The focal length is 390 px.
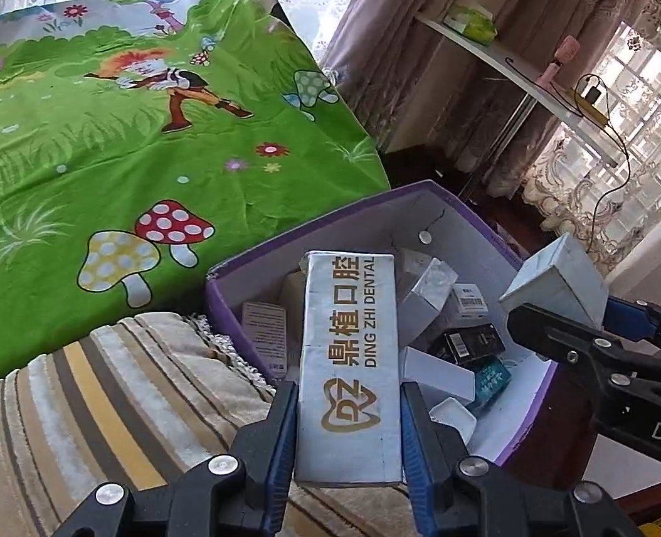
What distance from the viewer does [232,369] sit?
205 millimetres

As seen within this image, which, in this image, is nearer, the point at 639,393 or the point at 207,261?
the point at 639,393

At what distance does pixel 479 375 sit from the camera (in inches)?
15.61

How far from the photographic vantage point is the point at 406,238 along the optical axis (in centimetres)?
50.4

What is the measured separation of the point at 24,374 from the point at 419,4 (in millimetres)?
1137

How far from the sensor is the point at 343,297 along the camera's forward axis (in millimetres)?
128

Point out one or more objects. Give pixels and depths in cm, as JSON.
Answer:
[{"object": "long white dental box", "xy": [350, 359], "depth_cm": 11.6}, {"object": "striped cushion", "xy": [58, 422], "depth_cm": 12.4}]

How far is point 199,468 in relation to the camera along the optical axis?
74 mm

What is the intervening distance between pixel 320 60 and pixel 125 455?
1171 millimetres

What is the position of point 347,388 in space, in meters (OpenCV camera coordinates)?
(0.005, 0.035, 0.110)

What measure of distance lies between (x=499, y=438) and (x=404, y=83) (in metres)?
1.193

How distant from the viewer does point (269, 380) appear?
0.228 metres

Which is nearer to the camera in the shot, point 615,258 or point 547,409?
point 547,409

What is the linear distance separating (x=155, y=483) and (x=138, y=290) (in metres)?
0.163

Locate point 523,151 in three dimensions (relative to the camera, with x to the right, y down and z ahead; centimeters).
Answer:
(83.3, -52.2, 148.6)

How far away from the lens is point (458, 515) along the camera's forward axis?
0.210 feet

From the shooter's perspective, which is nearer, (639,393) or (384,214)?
(639,393)

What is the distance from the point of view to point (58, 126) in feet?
1.049
